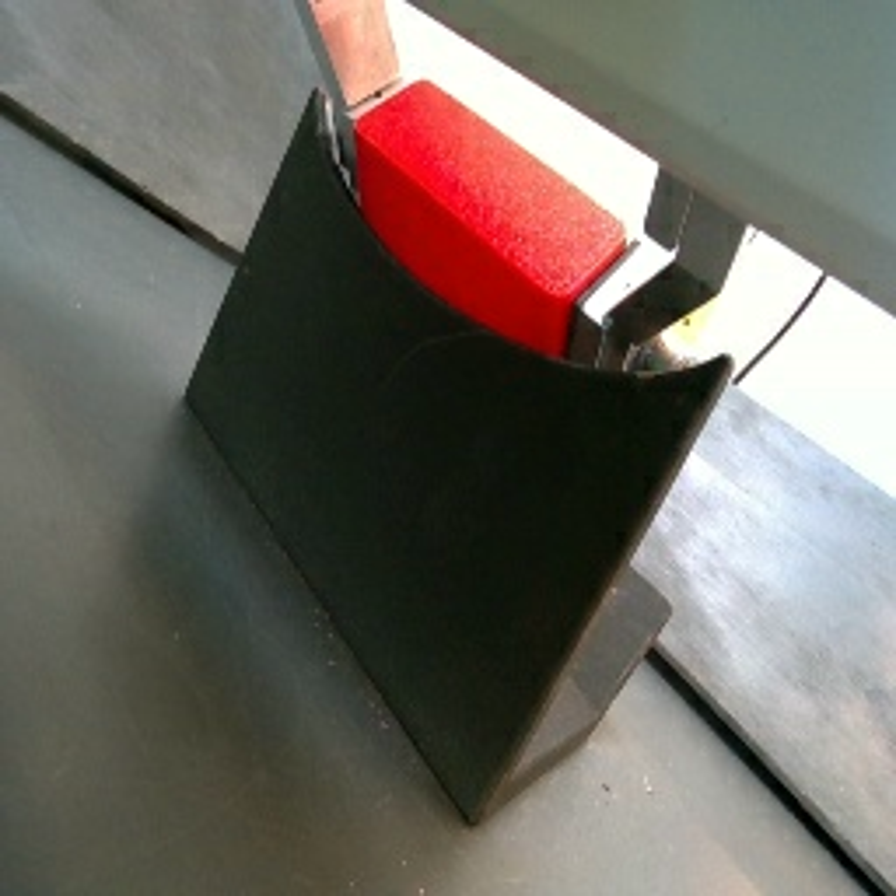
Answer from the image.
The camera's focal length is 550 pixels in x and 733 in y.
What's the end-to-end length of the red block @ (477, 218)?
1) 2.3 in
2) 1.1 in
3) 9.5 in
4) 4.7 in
1

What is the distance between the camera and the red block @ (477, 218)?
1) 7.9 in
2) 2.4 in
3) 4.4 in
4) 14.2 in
3

